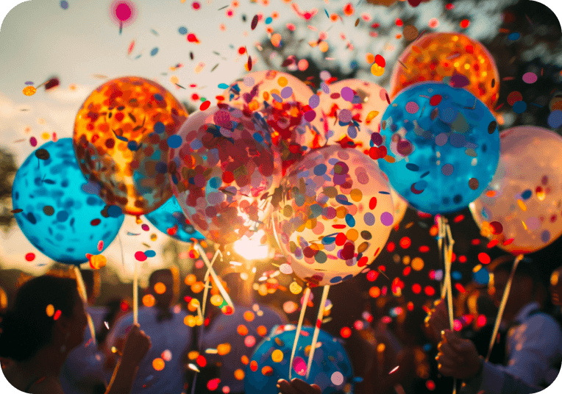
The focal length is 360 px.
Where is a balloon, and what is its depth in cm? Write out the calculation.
Position in the image: (224, 172)
Endpoints: (221, 104), (227, 242)
Size in the image = √((227 - 221)² + (242 - 104)²) = 138 px
Real size ≈ 30.6 cm
Distance from the camera = focal length · real size / size in the image = 360 · 30.6 / 138 = 79.8 cm
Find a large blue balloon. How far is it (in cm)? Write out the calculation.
Position in the image: (439, 147)
Endpoints: (424, 82), (454, 210)
Size in the image = √((454 - 424)² + (210 - 82)²) = 131 px
Real size ≈ 29.2 cm
Distance from the camera = focal length · real size / size in the image = 360 · 29.2 / 131 = 80.2 cm
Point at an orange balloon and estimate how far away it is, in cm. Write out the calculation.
Position in the image: (128, 141)
Endpoints: (126, 76), (129, 213)
Size in the image = √((129 - 126)² + (213 - 76)²) = 137 px
Real size ≈ 32.2 cm
Distance from the camera = focal length · real size / size in the image = 360 · 32.2 / 137 = 84.6 cm
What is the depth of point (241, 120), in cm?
81.5
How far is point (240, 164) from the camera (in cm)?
78.4
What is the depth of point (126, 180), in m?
0.84
